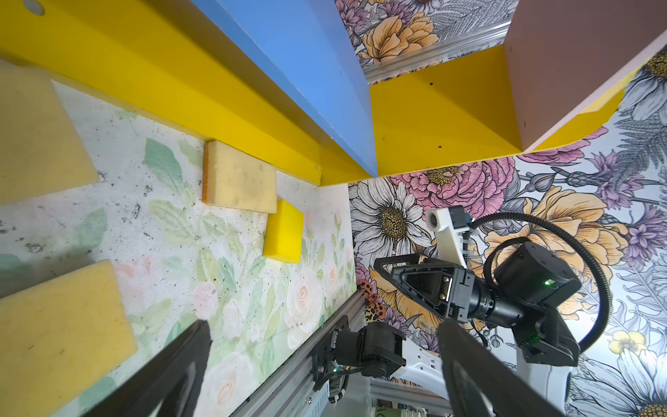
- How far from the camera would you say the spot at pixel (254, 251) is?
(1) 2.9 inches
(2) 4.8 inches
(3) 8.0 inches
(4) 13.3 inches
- 4
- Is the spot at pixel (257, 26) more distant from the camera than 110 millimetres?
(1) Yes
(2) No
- 1
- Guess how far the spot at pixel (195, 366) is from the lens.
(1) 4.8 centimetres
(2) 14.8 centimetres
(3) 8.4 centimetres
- 3
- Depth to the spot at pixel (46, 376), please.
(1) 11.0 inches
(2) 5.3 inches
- 2
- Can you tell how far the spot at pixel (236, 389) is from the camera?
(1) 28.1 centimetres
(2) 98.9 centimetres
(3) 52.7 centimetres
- 1
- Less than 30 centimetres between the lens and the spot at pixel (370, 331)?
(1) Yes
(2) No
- 2
